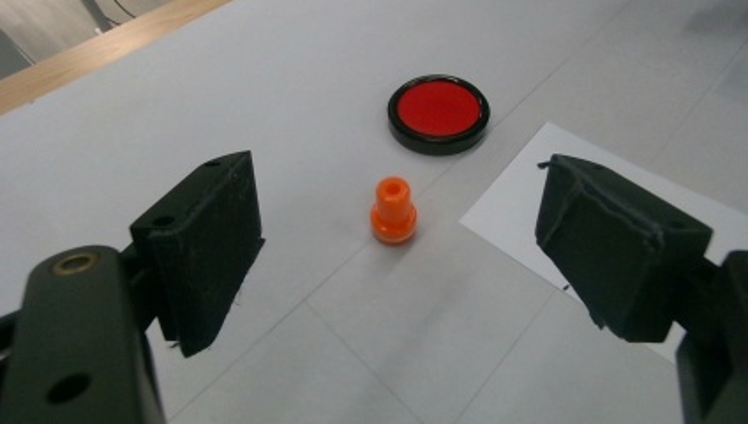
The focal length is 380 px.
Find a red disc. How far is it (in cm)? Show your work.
Position in the image: (438, 106)
Opposite edges: (397, 107), (478, 107)
Size in pixels = 478 - 397 = 81 px
True size ≈ 5.5 cm
Distance = focal length × true size / size in pixels = 380 × 5.5 / 81 = 25.8 cm
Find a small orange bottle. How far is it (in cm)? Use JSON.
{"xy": [394, 209], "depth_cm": 19.7}
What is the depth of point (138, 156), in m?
0.267
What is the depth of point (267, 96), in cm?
29.5
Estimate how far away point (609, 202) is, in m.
0.080
